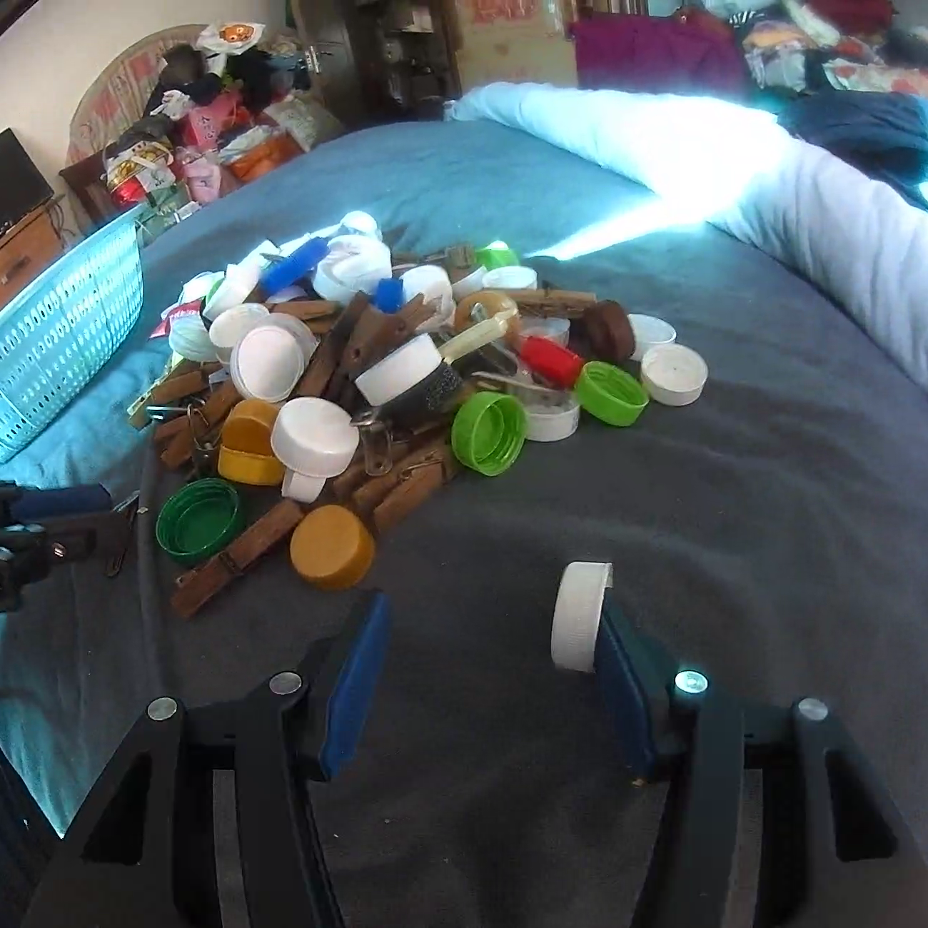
Q: Along the viewing direction, how far away is the white cap seen at (579, 613)?
A: ~9.8 cm
Q: Would you mind estimating how wide the white cap seen at (579, 613) is?
A: ~1.1 cm
